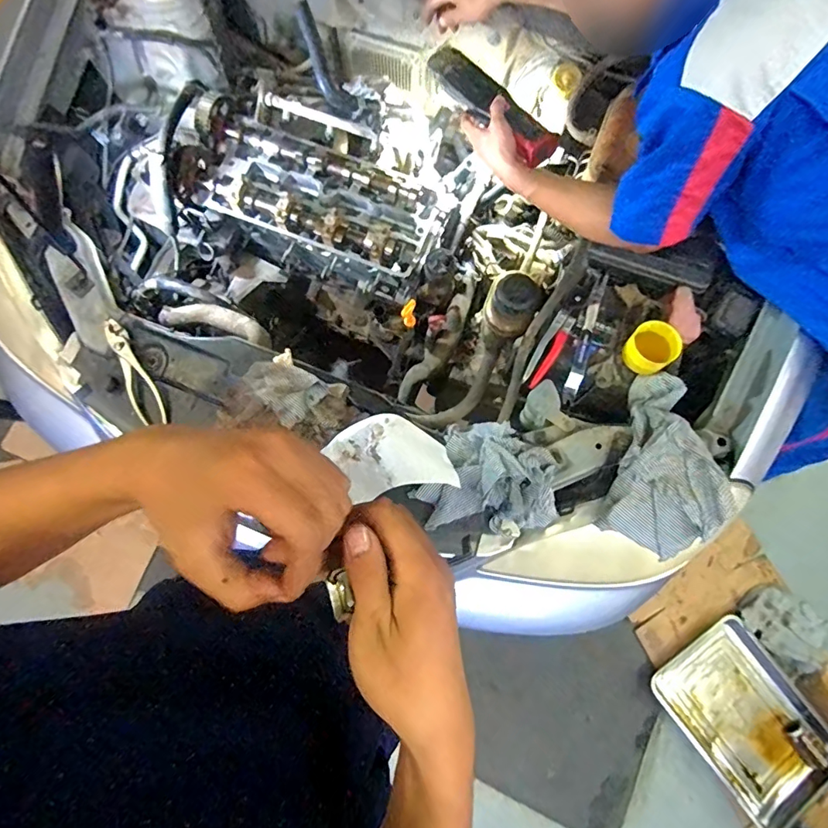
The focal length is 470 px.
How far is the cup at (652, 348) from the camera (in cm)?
74.1
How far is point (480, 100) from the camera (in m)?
0.746
